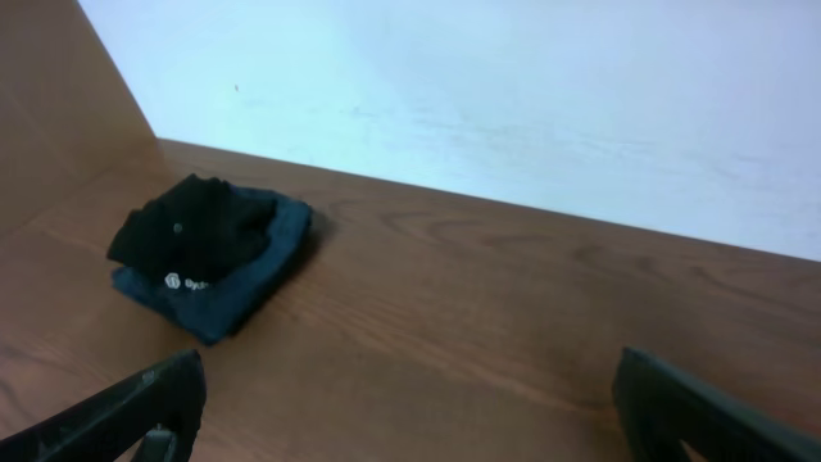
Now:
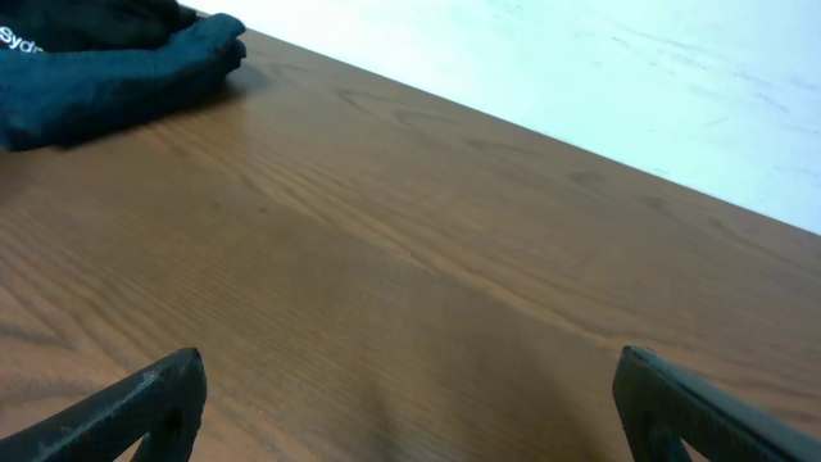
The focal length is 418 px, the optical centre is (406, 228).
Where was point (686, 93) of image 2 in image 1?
[653, 172]
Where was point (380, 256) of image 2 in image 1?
[438, 376]
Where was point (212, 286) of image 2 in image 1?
[346, 425]
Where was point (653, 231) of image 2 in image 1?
[640, 296]
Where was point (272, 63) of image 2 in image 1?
[330, 202]
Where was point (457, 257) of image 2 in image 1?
[489, 364]
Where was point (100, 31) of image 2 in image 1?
[233, 258]
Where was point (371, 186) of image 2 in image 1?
[423, 313]
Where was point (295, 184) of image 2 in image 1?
[373, 326]
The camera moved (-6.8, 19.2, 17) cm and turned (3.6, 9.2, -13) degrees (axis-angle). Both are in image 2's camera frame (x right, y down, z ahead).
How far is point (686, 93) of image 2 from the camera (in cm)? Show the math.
Same point in image 1: (653, 172)
Lens distortion: small
With the camera's turn undone = (653, 172) rotated by (-3.6, -9.2, 13) degrees = (572, 247)
Shift in y = 247 - 93 = 154 px
Pixels from centre = 247 - 228 = 19 px
Depth = (focal length * move down - pixels from centre * move ahead) / shift = (418 * 19.2 - 19 * 17) / 154 = (8025.6 - 323) / 154 = 7702.6 / 154 = 50.0 cm
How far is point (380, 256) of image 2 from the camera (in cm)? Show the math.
Same point in image 1: (438, 376)
Lens distortion: small
With the camera's turn undone = (438, 376) rotated by (-3.6, -9.2, 13) degrees = (333, 403)
Shift in y = 403 - 256 = 147 px
Pixels from centre = 403 - 228 = 175 px
Depth = (focal length * move down - pixels from centre * move ahead) / shift = (418 * 19.2 - 175 * 17) / 147 = (8025.6 - 2975) / 147 = 5050.6 / 147 = 34.4 cm
